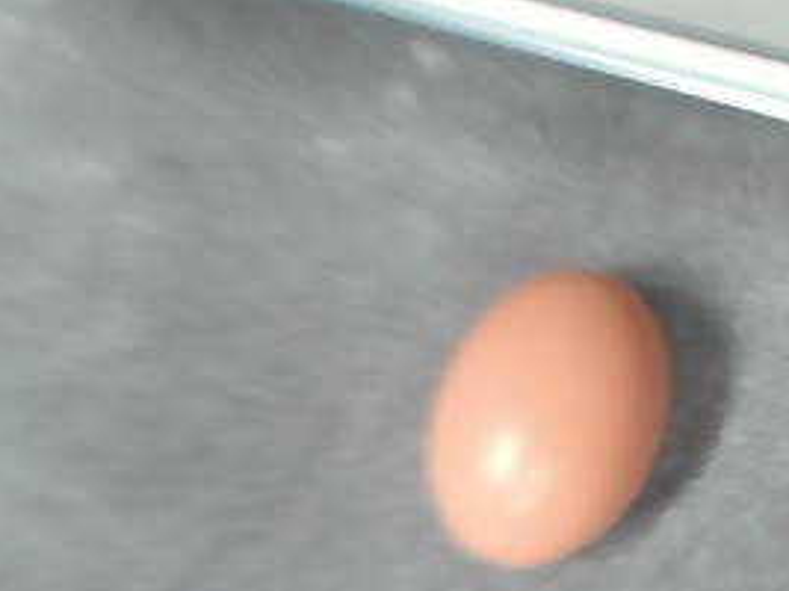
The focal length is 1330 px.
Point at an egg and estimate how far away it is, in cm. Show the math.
Pixel: (548, 418)
Endpoints: (519, 565), (578, 269)
Span in pixels = √((578 - 519)² + (565 - 269)²) = 302 px
Real span ≈ 5.8 cm
Depth = focal length × real span / span in pixels = 1330 × 5.8 / 302 = 25.5 cm
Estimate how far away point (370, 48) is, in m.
0.32
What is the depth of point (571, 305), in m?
0.25
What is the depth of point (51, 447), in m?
0.32
